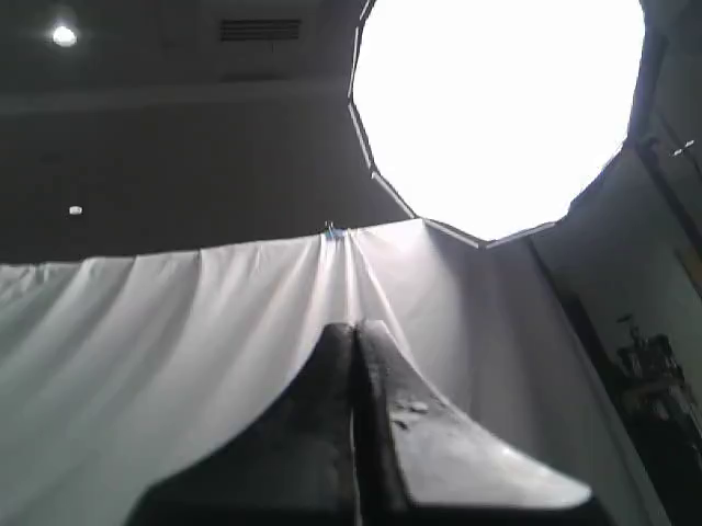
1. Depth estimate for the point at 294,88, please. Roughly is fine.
Close to 3.48 metres.
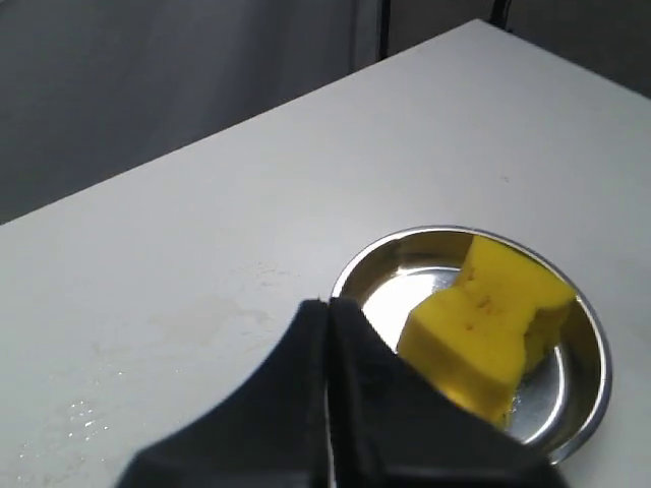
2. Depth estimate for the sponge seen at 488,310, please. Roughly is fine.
Close to 0.40 metres.
